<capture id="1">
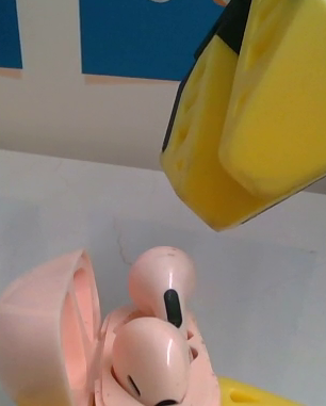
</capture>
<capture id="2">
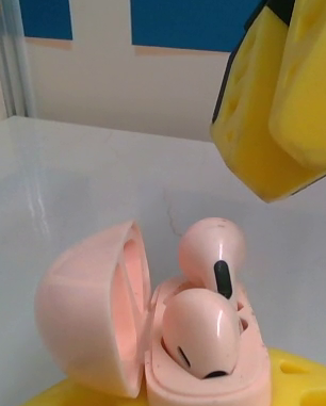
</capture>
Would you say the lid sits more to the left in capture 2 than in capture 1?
No.

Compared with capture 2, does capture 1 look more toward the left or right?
Right.

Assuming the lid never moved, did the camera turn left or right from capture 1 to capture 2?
Left.

